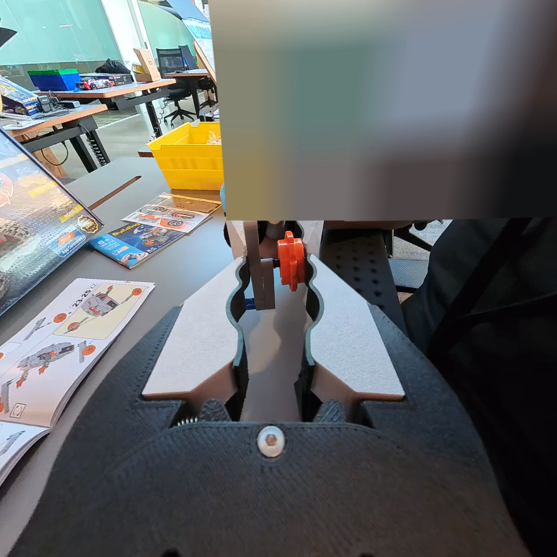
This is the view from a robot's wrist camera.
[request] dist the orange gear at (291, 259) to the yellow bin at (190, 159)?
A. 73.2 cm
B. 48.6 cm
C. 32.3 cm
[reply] B.
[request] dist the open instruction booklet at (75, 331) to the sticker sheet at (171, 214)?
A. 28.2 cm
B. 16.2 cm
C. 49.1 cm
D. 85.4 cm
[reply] A.
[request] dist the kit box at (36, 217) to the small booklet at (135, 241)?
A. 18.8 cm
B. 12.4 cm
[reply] B.
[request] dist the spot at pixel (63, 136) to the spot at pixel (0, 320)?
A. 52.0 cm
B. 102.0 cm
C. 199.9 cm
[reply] C.
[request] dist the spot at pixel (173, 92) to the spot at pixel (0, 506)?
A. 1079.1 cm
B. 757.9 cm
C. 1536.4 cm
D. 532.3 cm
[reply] D.
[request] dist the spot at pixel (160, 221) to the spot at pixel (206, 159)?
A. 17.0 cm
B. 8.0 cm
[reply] A.
